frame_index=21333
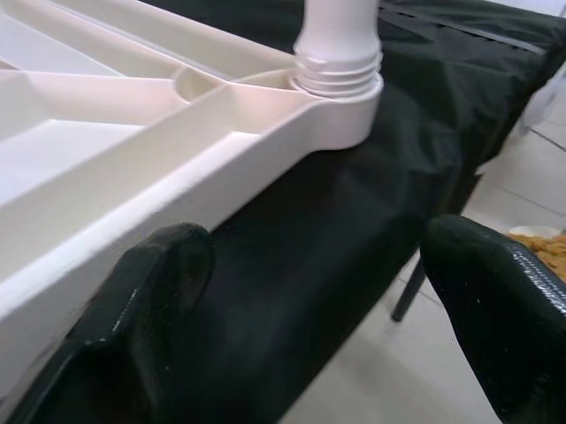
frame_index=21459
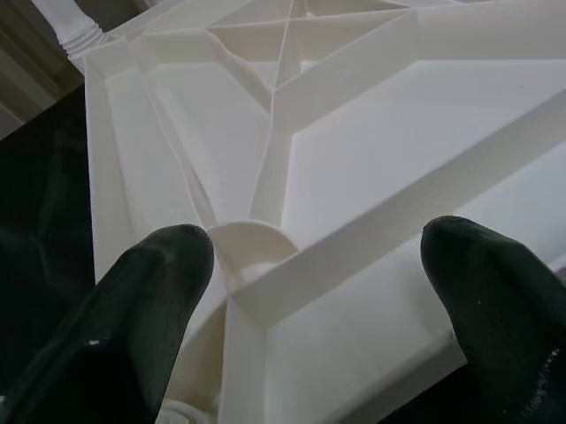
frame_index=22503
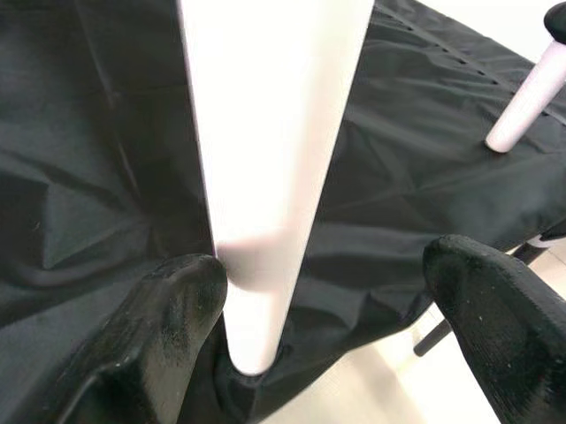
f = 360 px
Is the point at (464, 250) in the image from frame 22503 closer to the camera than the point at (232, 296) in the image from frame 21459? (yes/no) Yes
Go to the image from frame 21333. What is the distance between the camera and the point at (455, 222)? ~0.089 m
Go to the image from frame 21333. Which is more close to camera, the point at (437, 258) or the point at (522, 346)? The point at (522, 346)
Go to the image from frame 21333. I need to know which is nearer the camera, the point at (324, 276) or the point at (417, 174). The point at (324, 276)
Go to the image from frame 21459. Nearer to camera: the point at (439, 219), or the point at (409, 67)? The point at (439, 219)
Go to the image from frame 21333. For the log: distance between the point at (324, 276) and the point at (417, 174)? ~0.089 m
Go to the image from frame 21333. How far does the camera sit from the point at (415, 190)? ~0.195 m
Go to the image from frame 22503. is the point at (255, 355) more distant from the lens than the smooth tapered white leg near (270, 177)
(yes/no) Yes
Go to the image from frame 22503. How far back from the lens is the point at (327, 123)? ~0.070 m
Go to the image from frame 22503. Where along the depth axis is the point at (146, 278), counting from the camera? ~0.078 m
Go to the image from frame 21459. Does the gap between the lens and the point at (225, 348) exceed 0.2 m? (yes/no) No
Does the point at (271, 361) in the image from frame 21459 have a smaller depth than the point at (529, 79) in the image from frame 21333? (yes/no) Yes
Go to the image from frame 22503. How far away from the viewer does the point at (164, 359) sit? ~0.067 m
